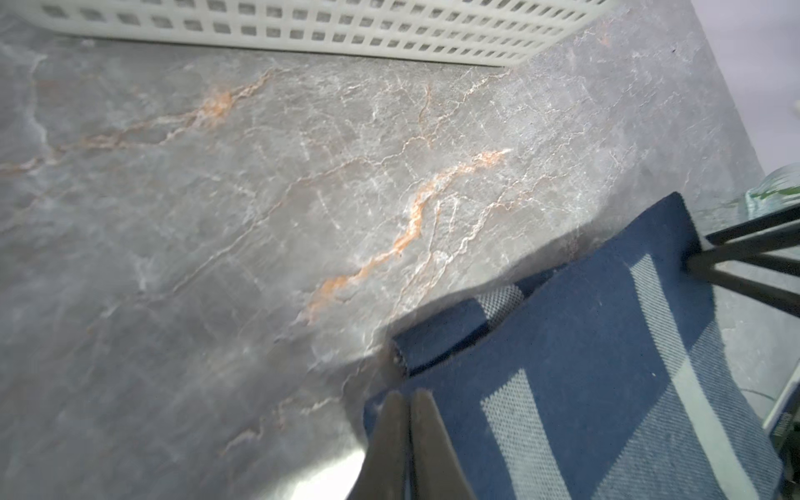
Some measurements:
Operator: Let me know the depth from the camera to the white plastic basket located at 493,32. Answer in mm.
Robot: around 169 mm
